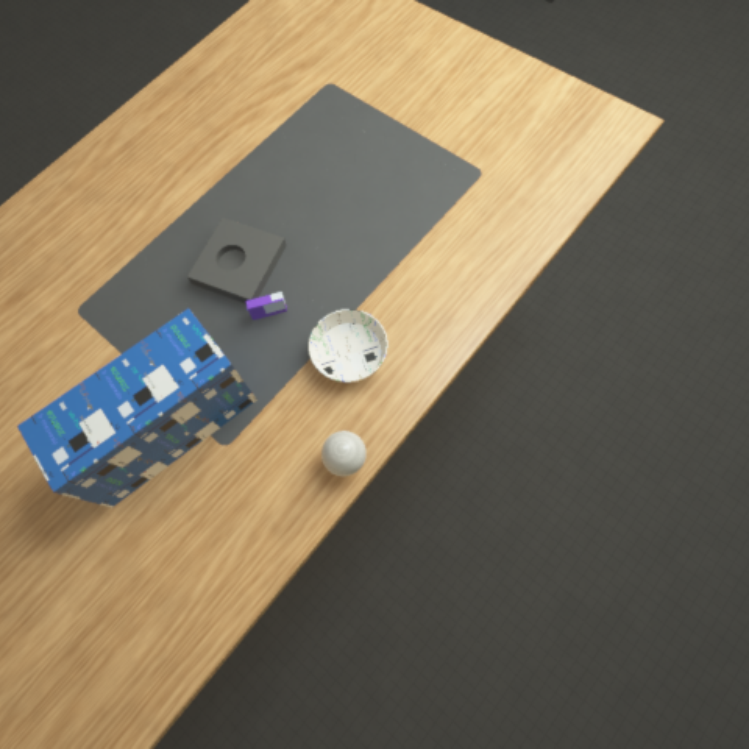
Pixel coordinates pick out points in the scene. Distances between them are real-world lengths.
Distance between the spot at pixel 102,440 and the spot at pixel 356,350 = 36.7cm
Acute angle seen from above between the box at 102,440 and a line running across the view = 39 deg
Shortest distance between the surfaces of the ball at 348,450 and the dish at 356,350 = 7.4cm
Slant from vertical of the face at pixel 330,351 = 90 deg
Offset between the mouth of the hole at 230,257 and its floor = 1.5cm
